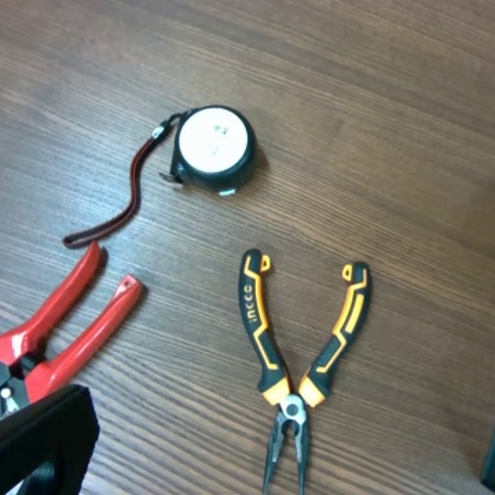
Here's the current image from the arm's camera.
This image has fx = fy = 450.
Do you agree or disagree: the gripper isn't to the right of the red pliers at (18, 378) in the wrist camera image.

Disagree

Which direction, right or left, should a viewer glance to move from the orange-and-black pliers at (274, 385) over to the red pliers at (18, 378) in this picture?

Left

